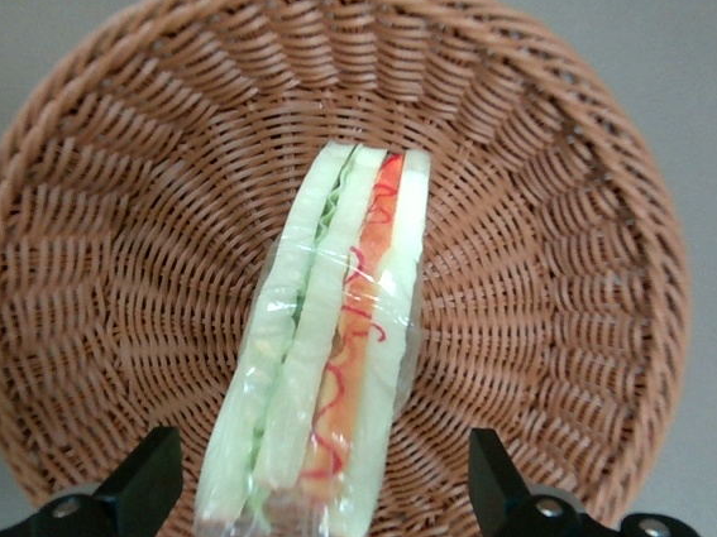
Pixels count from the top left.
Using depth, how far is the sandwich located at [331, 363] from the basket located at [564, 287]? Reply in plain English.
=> Measured in 3D, the distance from the sandwich located at [331, 363] to the basket located at [564, 287] is 0.135 m.
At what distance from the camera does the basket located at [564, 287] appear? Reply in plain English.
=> The basket located at [564, 287] sits 0.228 m from the camera.
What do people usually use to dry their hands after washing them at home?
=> A towel.
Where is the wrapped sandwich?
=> The wrapped sandwich is in the woven basket.
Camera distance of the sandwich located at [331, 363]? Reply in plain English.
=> Relative to the camera, the sandwich located at [331, 363] sits at a depth of 0.145 m.
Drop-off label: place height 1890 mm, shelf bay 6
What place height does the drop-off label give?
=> The label gives a place height of 1890 mm.
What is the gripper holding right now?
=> Nothing, it's empty.
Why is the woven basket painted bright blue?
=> The woven basket isn't blue; it's brown.
